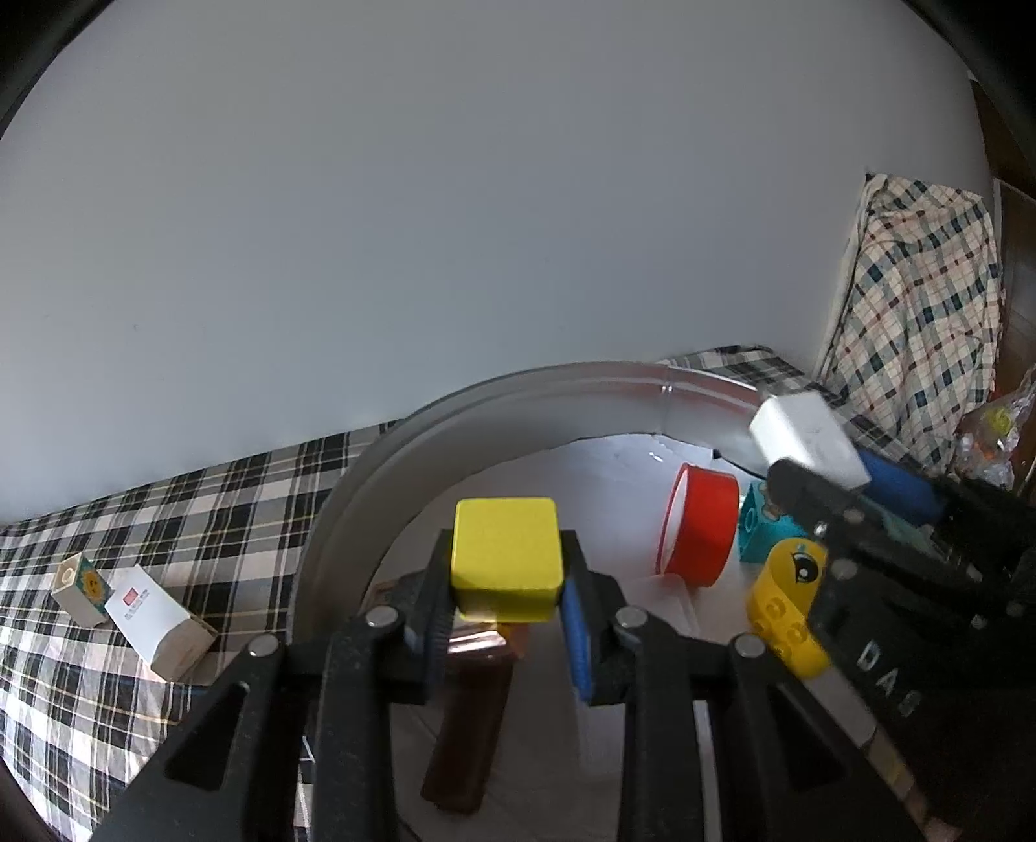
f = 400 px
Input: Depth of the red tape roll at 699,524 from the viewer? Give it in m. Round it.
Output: 0.14
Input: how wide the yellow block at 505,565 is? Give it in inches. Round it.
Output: 1
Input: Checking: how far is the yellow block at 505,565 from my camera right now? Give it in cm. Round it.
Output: 10
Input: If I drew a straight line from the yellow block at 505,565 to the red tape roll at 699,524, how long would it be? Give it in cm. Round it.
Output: 9
